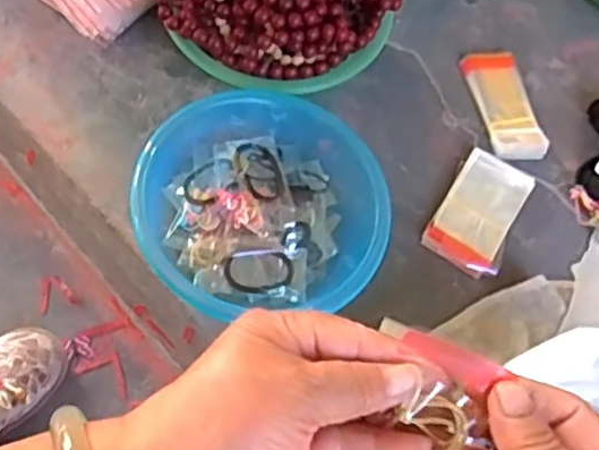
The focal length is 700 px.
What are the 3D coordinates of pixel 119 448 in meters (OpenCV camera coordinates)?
(-0.069, 0.086, 0.264)

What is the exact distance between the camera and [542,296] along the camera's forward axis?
736 mm

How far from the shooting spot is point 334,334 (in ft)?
1.02

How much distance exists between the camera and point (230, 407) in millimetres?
269

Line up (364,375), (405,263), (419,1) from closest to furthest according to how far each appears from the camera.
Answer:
1. (364,375)
2. (405,263)
3. (419,1)

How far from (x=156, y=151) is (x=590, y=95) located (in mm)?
501

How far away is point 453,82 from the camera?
32.40 inches

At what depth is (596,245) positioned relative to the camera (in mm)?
786

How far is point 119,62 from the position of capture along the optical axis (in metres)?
0.75

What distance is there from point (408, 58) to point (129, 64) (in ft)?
1.02

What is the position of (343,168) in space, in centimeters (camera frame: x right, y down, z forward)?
(4.1, -5.8, 74.9)

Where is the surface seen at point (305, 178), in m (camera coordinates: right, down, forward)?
(0.002, -0.045, 0.701)

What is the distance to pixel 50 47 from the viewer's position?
0.74 meters

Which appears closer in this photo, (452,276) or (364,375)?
(364,375)

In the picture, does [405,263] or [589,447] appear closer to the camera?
[589,447]

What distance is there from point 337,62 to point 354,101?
0.09m

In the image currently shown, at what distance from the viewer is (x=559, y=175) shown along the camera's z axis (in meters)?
0.81

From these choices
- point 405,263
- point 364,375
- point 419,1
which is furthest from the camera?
point 419,1

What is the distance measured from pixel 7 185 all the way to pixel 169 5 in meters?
0.34

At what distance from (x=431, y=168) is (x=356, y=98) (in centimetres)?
11.1

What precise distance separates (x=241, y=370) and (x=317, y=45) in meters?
0.48

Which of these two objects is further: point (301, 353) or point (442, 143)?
point (442, 143)

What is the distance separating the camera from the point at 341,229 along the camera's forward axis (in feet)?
2.31
